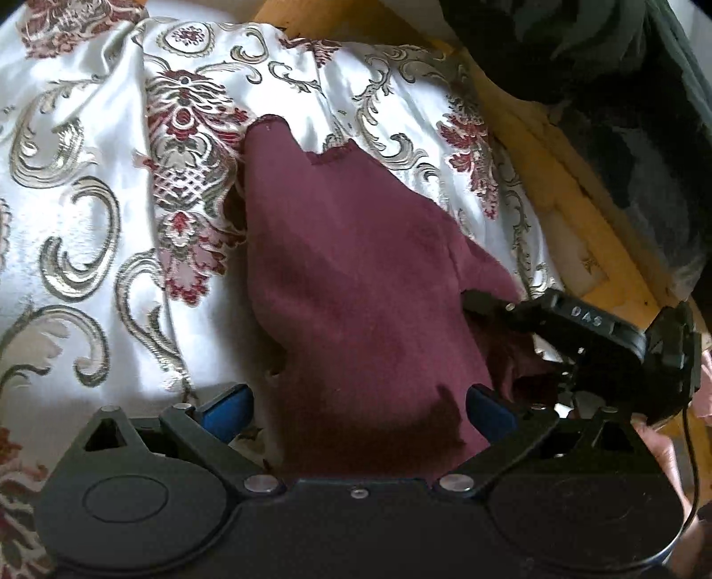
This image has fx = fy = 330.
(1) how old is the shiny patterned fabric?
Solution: Can't tell its age from a photo.
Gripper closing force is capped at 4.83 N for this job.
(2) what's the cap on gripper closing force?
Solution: Closing force is capped at 4.83 N.
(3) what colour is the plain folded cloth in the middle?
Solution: dark maroon
(4) Can you tell how far point (230, 170) is from the camera (millimetres)? A rough figure will do. Answer in a sentence.
Solution: It's 191 mm away.
(5) Estimate the distance between the camera and the white satin bedspread located at (89, 222). (in millimetres) A rough figure will do. Tell me briefly.
Solution: Estimated at 122 mm.
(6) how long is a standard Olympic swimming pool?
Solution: An Olympic pool is 50 metres long.
(7) Find the distance between point (256, 263) and the camera. (in millimetres) A rough figure will do. Answer in a sentence.
Solution: It's about 159 mm away.
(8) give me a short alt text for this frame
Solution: Grippers at a maroon cloth on patterned satin fabric
